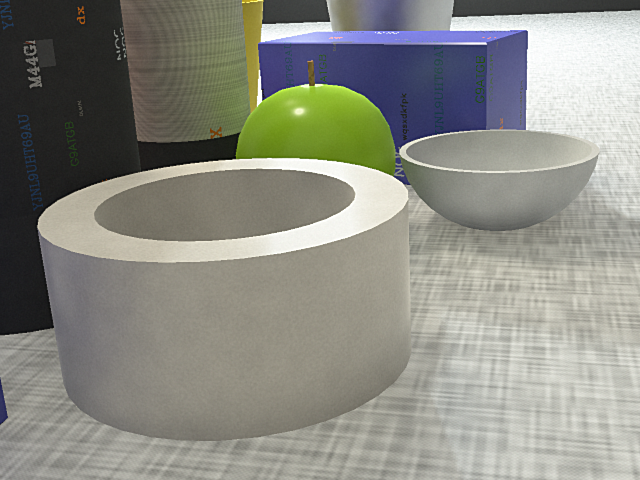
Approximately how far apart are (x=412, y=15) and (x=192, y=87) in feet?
0.68

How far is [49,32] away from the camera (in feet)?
0.85

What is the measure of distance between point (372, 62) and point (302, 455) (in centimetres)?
26.6

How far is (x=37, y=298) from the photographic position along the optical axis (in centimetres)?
27.8

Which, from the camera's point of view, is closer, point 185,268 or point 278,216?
point 185,268

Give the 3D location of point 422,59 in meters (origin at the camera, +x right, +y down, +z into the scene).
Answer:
(0.050, -0.088, 0.412)

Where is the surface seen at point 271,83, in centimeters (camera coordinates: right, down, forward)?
(-2.7, -8.6, 46.1)

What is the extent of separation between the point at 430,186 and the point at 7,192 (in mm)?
165

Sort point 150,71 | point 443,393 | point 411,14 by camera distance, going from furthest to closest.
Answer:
point 411,14
point 150,71
point 443,393

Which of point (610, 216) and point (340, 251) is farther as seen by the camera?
point (610, 216)

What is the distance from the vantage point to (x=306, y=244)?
0.20 meters

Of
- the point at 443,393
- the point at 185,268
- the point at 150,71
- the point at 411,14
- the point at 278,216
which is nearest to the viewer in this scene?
the point at 185,268

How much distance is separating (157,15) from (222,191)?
0.369ft

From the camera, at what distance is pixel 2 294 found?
275 mm

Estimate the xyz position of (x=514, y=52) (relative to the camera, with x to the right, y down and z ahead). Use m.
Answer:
(0.099, -0.095, 0.428)

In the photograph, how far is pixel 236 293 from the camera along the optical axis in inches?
7.86

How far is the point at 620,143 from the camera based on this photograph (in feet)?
1.65

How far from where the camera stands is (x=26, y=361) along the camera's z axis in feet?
0.86

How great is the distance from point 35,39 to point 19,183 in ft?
0.15

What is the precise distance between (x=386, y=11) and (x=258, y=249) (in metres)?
0.35

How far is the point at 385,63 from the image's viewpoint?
0.42m

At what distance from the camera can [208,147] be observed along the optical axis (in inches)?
14.86
